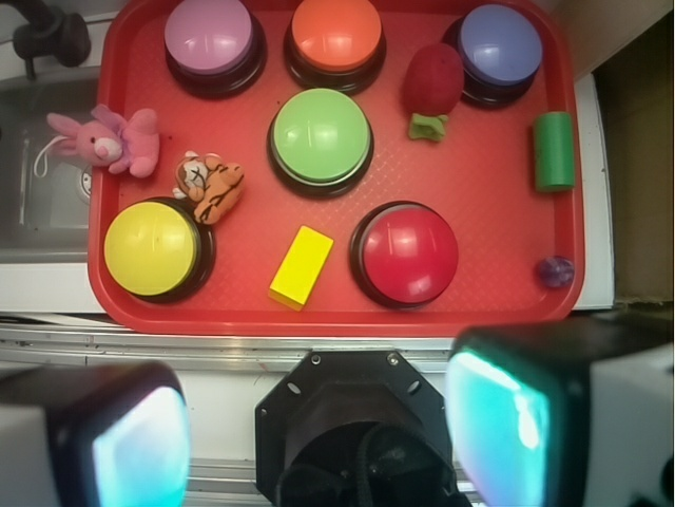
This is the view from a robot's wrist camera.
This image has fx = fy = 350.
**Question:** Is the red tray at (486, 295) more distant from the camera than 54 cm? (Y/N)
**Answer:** N.

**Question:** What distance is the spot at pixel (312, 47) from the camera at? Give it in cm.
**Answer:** 27.4 cm.

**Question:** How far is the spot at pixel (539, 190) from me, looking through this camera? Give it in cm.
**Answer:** About 31.2 cm.

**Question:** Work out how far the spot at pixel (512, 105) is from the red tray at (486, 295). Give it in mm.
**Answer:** My estimate is 182 mm.

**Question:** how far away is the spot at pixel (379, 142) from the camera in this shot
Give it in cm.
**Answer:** It's about 30.7 cm away.

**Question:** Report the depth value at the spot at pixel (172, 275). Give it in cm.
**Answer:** About 26.0 cm from the camera.

